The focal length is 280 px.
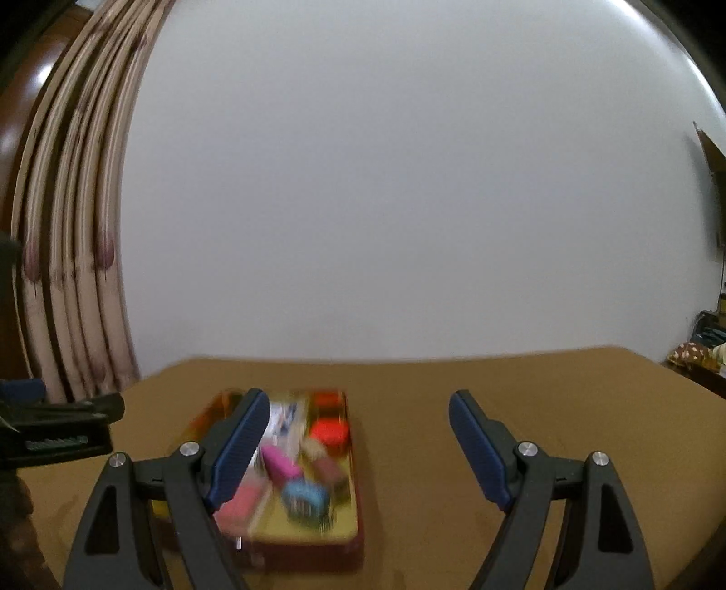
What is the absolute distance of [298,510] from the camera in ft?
0.62

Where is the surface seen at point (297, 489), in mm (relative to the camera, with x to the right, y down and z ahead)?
(-57, 158, 206)

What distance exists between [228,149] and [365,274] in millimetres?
447

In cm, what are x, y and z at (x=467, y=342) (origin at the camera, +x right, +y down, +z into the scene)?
(23.0, 6.9, 57.8)

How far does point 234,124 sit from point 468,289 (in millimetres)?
671

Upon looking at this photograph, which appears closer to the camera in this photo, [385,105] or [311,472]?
[311,472]

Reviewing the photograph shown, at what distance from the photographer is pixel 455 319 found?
1.868 feet

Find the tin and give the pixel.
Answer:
(354, 522)

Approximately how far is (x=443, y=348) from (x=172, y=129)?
926 millimetres

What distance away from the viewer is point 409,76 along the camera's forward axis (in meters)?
0.45

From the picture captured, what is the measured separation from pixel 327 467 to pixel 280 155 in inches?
23.05

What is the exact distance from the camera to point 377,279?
0.57m

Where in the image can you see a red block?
(331, 431)

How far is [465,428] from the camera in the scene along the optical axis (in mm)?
90

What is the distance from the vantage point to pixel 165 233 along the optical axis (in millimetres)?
580

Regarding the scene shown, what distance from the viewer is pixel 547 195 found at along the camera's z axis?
48.9 cm

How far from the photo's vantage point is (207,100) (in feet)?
1.62

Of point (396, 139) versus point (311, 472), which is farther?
point (396, 139)

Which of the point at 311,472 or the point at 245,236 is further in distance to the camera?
the point at 245,236
